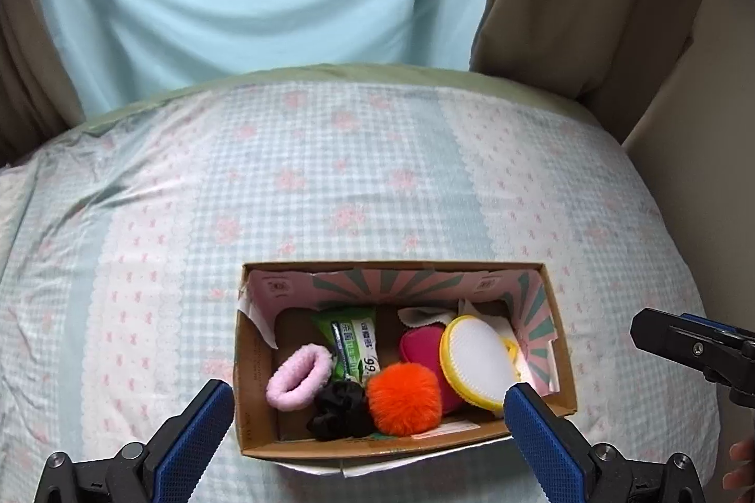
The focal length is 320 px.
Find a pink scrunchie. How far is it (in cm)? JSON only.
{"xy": [299, 376], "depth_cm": 30.1}
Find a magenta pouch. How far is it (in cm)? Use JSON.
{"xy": [418, 341], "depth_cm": 33.3}
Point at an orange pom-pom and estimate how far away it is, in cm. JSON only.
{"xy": [404, 399], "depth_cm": 27.6}
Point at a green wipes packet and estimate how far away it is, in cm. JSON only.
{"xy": [353, 342], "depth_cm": 32.3}
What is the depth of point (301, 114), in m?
0.507
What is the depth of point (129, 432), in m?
0.291
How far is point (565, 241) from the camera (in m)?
0.456
